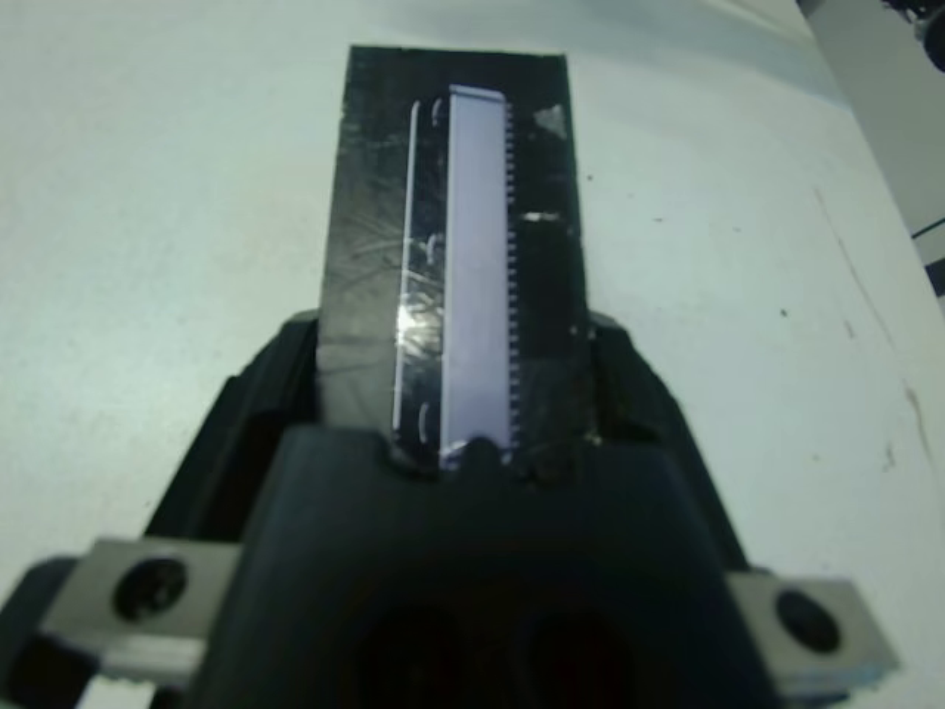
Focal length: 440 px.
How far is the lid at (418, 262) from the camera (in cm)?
10.1
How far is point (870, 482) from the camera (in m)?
0.162
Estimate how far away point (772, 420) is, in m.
0.163
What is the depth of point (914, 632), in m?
0.146
